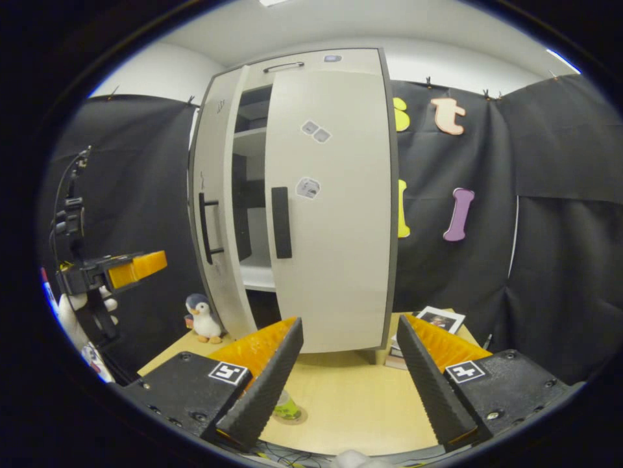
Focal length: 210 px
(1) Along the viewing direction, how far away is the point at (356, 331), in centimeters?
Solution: 40.2
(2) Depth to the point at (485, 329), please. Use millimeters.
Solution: 770
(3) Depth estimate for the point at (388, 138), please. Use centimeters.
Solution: 31.9
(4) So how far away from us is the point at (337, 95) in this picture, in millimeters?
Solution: 303
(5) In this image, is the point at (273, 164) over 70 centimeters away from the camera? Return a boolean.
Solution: False
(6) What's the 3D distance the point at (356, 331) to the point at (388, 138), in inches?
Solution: 17.7
